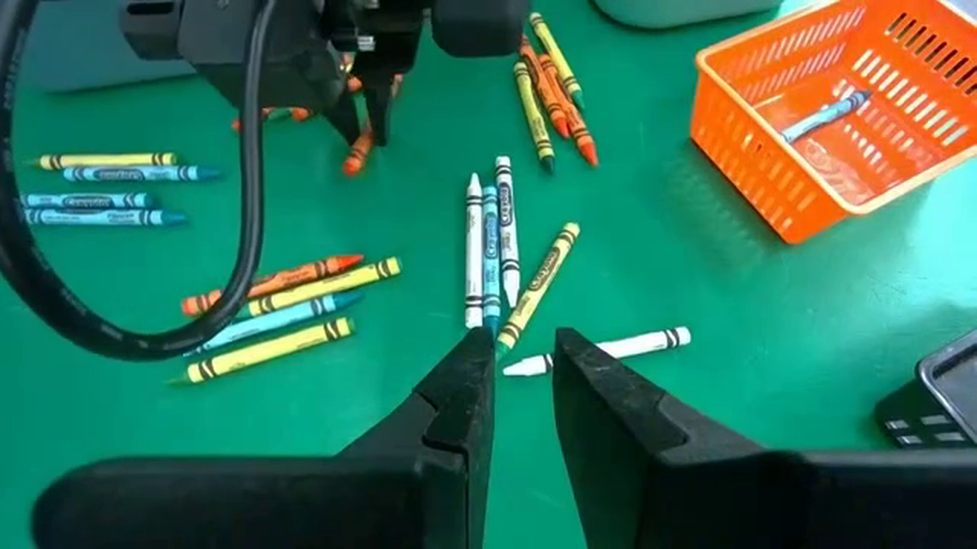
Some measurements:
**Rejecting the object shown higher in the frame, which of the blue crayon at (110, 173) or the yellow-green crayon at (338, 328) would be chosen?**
The yellow-green crayon.

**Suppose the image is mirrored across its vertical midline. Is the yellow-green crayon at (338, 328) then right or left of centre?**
Right.

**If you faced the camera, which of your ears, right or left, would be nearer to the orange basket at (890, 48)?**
Left.

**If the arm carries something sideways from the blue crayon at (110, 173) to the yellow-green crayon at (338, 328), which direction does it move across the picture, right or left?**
Right.

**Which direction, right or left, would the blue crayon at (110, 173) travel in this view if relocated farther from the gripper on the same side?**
Left.

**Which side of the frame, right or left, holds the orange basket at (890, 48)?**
Right.

